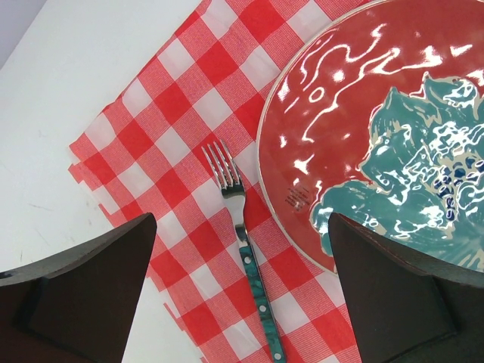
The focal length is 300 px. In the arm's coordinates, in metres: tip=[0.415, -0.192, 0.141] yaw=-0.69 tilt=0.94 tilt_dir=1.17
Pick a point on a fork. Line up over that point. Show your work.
Fork: at (240, 228)
Where the gripper would land: (286, 206)
Gap right in the picture ~ -0.046 m
Gap up in the picture ~ -0.021 m
Picture right, in the arm's axes = (cos(yaw), sin(yaw)) = (cos(-0.69), sin(-0.69)) = (0.771, -0.637)
Picture up, in the arm's axes = (-sin(yaw), cos(yaw)) = (0.637, 0.771)
Move = gap right * picture right + gap up * picture up = -0.046 * (0.771, -0.637) + (-0.021) * (0.637, 0.771) = (-0.049, 0.013) m
Target = tip + move = (0.415, -0.192) + (-0.049, 0.013) = (0.366, -0.179) m
Distance to move = sqrt((-0.049)**2 + 0.013**2) = 0.051 m
Lined up before the move (within 0.02 m)? 0.051 >= 0.02, so no
